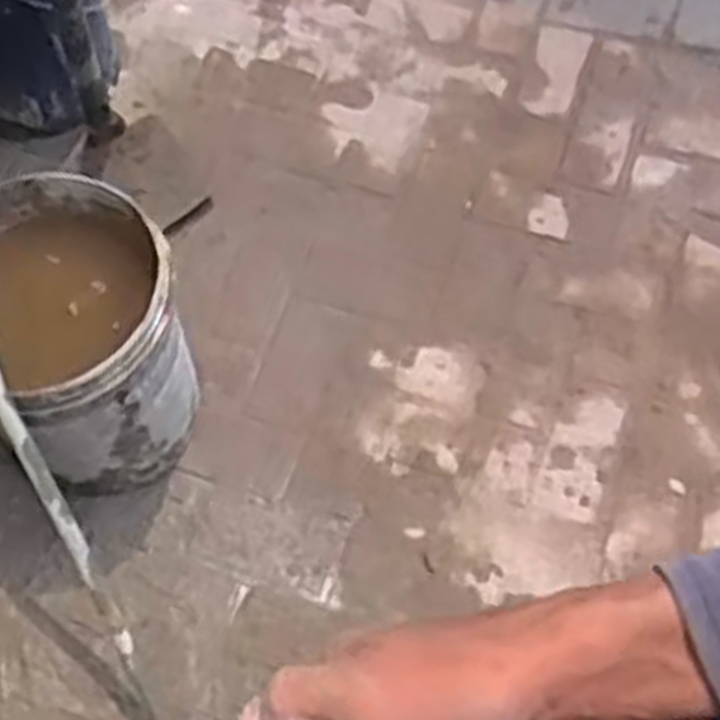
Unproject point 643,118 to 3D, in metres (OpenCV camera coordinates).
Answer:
(0.483, -0.412, 1.988)

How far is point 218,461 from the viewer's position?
173.5 centimetres

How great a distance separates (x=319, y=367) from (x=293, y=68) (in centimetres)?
63.1

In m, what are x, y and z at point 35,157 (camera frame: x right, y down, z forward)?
(-0.580, -0.361, 2.055)

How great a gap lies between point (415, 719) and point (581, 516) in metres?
1.249

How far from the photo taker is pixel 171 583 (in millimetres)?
1629

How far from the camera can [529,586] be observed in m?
1.613

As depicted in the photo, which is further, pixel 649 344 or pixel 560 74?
pixel 560 74

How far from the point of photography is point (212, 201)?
6.448 feet

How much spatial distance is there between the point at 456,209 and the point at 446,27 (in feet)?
1.349

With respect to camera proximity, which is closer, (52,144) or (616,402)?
(616,402)

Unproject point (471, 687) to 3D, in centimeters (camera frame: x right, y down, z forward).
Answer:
(4.2, 12.2, 44.1)

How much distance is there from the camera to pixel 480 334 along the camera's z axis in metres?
1.805

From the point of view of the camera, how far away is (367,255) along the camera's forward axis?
1877 millimetres

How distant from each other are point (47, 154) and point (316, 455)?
2.559 feet

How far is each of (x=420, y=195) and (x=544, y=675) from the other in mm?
1561

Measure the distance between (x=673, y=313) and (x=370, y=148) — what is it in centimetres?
58.7

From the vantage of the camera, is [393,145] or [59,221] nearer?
[59,221]

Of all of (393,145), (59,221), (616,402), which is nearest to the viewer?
(59,221)

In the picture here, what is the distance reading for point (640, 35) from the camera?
2.109 metres

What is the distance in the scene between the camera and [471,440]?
1736 mm

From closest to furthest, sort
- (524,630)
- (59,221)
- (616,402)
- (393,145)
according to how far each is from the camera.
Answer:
(524,630)
(59,221)
(616,402)
(393,145)

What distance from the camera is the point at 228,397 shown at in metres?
1.784
